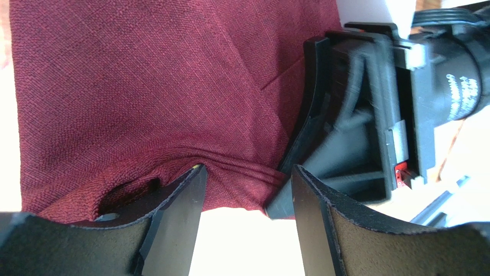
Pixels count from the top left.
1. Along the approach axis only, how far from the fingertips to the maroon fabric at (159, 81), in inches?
1.0 inches
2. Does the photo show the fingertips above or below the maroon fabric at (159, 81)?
below
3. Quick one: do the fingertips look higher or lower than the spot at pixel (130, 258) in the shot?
higher
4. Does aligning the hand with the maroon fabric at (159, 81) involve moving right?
no
